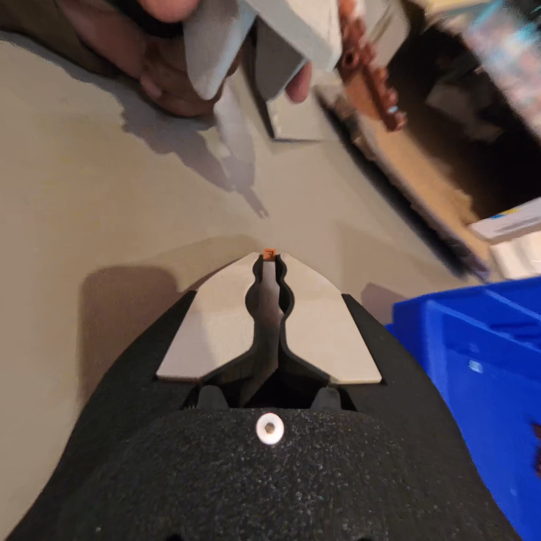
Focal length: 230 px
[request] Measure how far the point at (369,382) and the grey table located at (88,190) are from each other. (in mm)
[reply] ~176 millimetres
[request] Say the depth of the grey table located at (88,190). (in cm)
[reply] ~13.7 centimetres
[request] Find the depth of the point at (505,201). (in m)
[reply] ~0.303 metres
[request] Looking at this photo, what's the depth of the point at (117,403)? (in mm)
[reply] ~57 millimetres
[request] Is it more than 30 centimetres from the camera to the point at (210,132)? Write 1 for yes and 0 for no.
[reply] 0
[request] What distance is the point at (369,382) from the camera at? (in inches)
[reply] ~2.5 inches
